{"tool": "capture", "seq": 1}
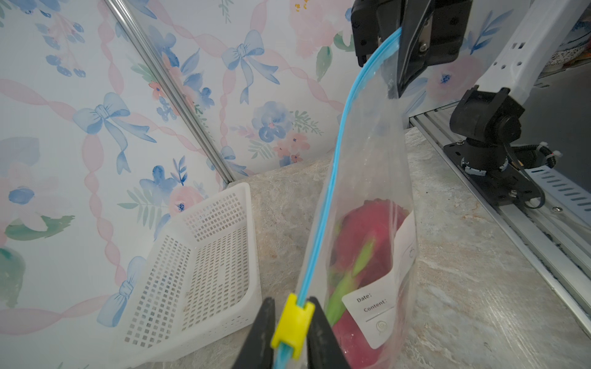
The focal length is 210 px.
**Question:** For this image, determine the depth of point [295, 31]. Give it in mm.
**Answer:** 580 mm

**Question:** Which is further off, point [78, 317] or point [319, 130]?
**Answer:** point [319, 130]

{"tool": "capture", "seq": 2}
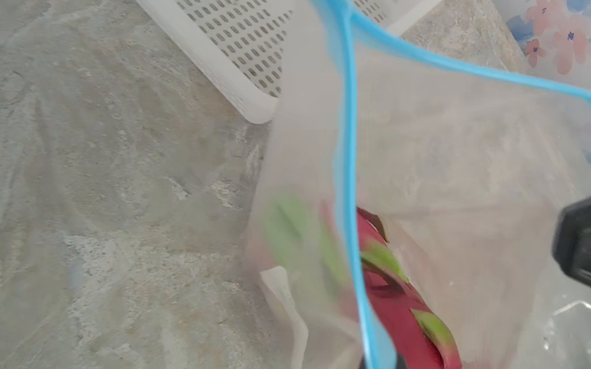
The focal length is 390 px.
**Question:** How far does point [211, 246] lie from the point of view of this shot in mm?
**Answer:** 364 mm

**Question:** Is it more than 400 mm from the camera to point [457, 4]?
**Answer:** yes

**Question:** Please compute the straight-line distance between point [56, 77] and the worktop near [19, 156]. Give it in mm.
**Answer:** 69 mm

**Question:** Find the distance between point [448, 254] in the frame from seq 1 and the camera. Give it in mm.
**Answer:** 340 mm

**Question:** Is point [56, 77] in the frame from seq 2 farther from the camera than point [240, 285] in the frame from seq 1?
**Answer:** no

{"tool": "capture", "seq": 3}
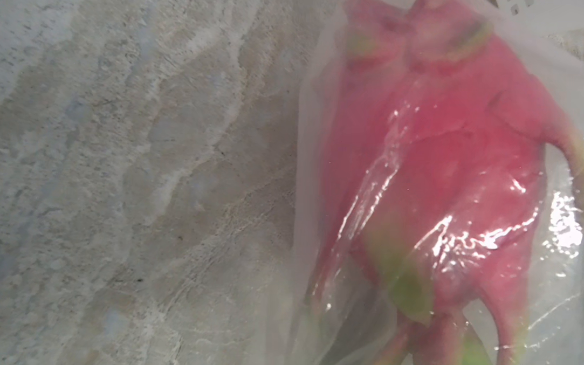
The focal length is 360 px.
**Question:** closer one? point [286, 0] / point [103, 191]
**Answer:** point [103, 191]

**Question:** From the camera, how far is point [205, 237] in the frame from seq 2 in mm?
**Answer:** 365 mm

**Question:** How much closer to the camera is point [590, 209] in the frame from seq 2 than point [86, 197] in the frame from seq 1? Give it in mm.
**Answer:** 357 mm

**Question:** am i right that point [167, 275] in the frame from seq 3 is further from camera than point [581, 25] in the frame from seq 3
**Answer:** no

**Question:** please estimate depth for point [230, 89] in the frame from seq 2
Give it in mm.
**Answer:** 310 mm

